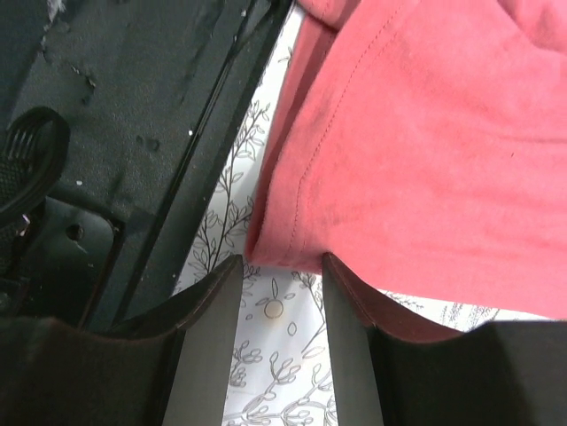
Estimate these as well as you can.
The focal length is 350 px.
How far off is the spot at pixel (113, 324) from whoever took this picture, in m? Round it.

0.15

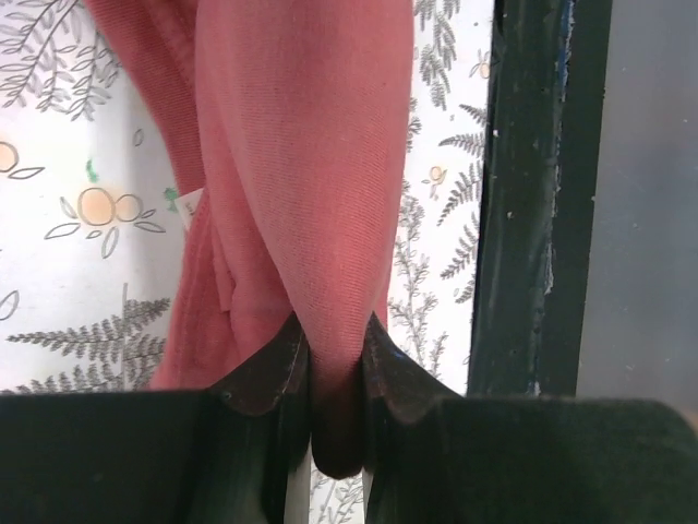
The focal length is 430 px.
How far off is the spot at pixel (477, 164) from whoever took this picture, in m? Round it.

0.25

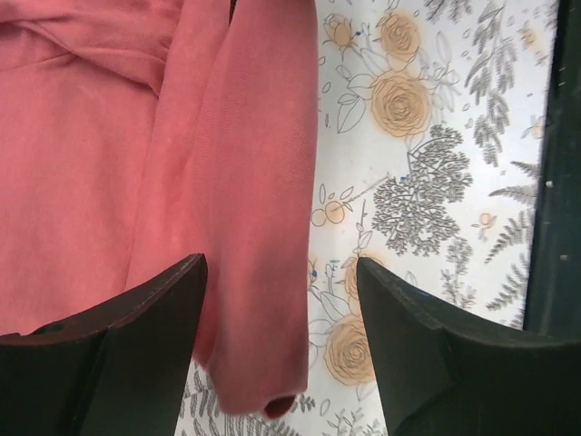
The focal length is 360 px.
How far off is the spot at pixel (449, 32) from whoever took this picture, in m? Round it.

0.22

